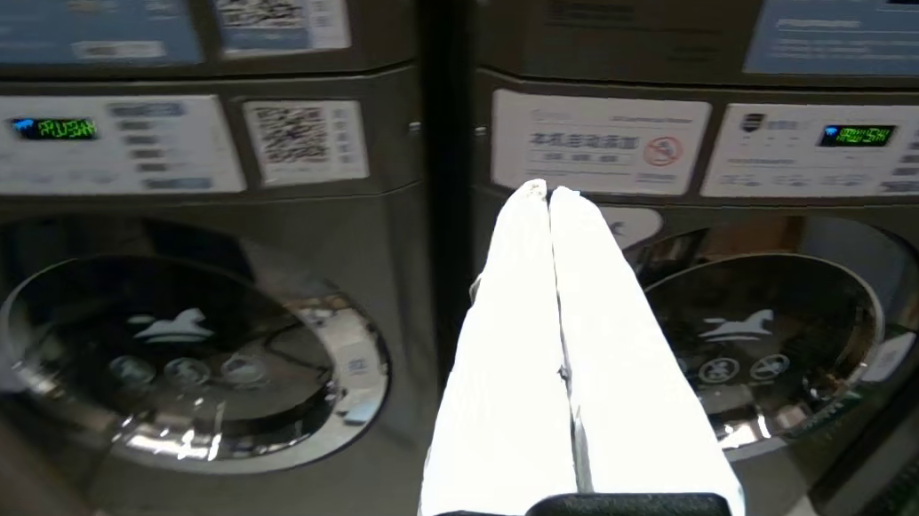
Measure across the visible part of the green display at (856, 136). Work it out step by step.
Actual size: about 6.9 cm
Edges: (822, 136), (891, 136)
Size in the image = 891 - 822 = 69 px
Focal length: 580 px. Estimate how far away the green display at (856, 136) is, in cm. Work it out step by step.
Depth = focal length * actual size / size in the image = 580 * 6.9 / 69 = 58.0 cm
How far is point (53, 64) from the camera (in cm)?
48.4
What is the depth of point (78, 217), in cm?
60.6
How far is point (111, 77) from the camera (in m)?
0.494
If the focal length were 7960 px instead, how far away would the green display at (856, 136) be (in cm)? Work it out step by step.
Depth = focal length * actual size / size in the image = 7960 * 6.9 / 69 = 796.0 cm
